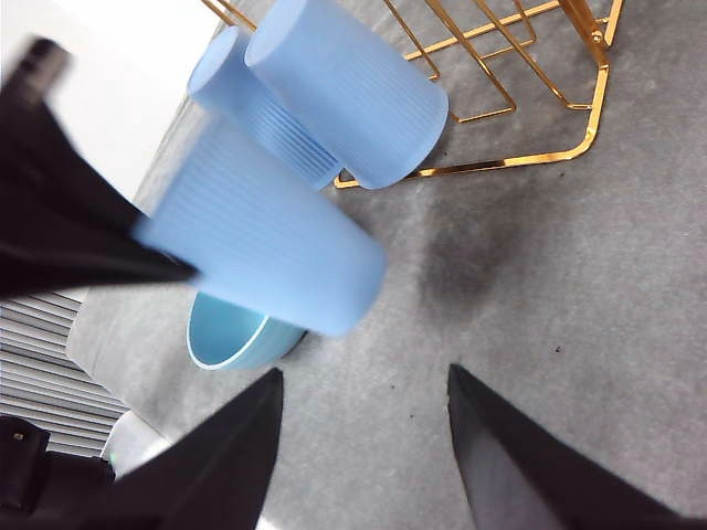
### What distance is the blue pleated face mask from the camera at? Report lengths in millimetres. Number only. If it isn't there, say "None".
None

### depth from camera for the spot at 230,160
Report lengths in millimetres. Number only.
188

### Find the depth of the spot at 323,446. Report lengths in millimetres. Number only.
332

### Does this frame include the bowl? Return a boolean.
True

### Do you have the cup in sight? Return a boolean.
True

